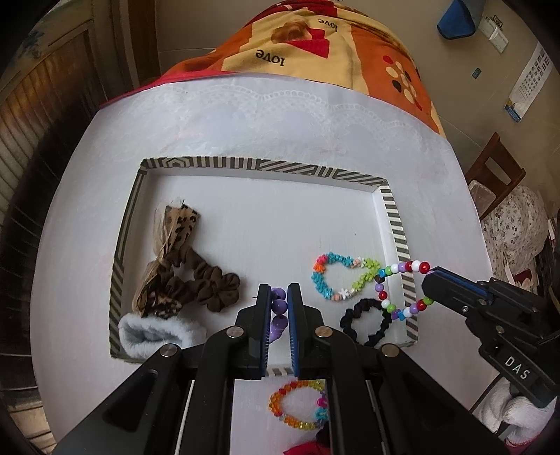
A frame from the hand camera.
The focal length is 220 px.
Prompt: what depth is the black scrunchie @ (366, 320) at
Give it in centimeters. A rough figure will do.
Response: It's 23 cm away.

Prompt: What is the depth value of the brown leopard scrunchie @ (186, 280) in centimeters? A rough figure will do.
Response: Estimated at 20 cm.

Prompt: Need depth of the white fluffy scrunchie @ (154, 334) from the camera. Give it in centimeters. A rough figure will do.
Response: Somewhere near 15 cm.

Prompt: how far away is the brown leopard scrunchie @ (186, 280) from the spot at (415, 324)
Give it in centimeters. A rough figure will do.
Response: 26 cm or so.

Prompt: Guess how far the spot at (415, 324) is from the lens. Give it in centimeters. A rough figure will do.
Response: It's roughly 20 cm from the lens.

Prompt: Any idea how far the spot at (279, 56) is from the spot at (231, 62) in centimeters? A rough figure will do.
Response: It comes to 9 cm.

